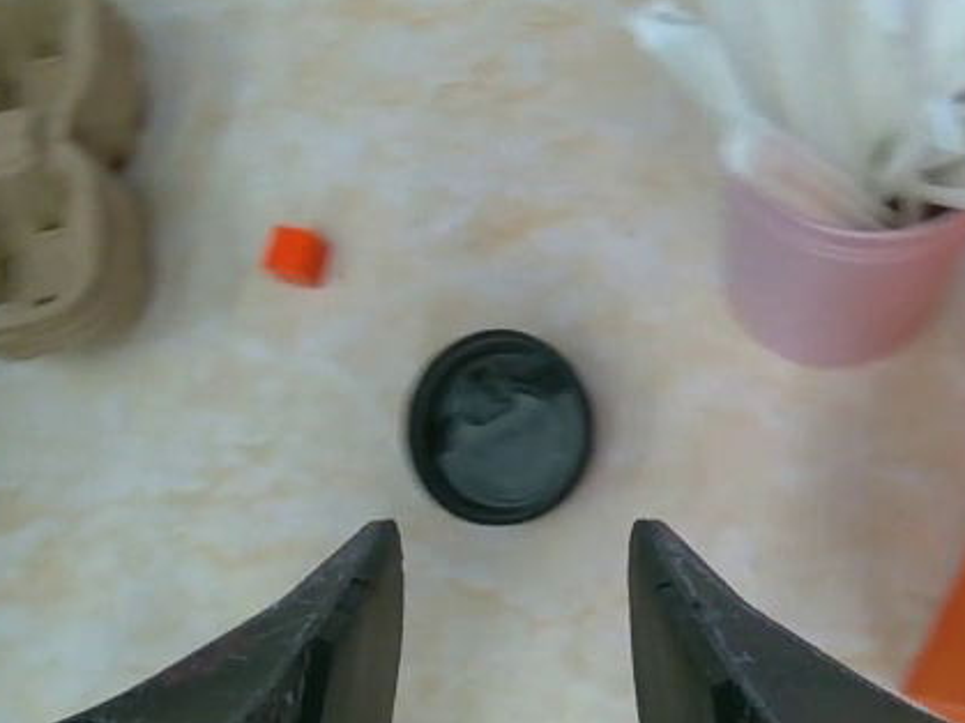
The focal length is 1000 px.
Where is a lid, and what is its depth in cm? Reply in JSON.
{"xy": [496, 417], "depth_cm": 49.5}
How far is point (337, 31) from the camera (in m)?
0.595
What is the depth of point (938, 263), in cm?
38.6
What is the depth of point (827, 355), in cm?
47.8
